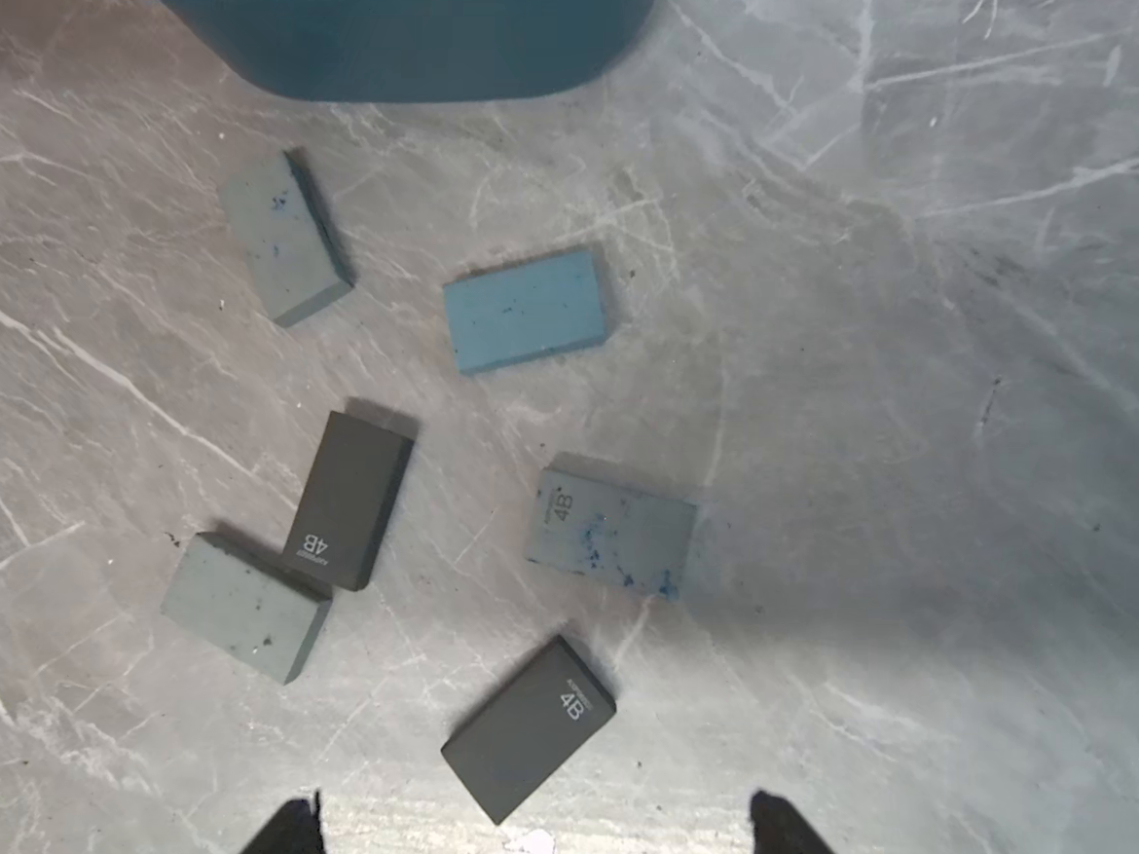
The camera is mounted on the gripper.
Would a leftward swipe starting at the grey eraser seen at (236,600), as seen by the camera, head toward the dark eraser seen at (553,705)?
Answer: No.
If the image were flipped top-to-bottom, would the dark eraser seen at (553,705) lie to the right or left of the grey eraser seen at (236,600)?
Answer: Right.
